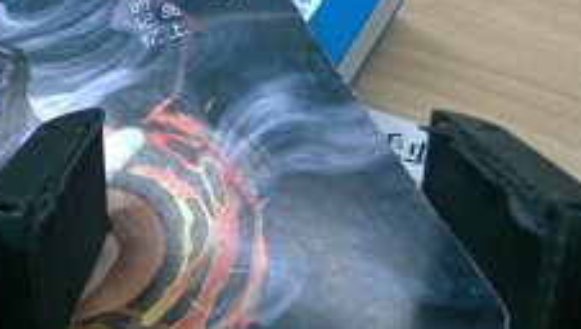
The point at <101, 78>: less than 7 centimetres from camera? No
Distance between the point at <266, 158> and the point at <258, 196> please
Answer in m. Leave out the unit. 0.008
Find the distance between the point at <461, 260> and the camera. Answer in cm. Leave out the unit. 8.1
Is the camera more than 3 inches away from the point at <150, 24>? Yes
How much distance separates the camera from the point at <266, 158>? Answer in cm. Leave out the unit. 10.8
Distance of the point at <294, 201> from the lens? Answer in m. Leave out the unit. 0.095
